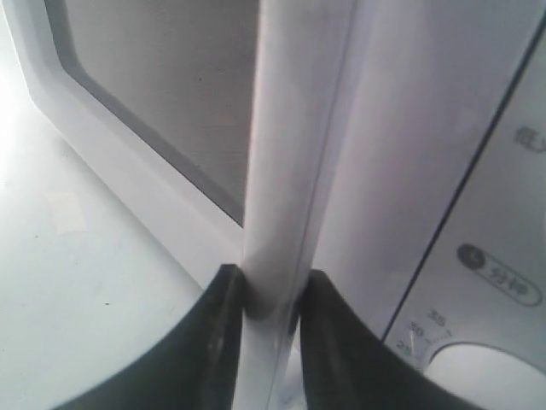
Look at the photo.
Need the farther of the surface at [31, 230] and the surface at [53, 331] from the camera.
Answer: The surface at [31, 230].
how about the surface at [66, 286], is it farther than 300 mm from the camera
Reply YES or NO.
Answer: NO.
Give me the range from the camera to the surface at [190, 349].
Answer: Roughly 75 mm.
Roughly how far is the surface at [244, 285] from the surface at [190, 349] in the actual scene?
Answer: Roughly 34 mm.
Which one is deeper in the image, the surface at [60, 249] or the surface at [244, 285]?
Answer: The surface at [60, 249].
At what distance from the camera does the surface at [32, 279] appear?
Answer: Roughly 246 mm.
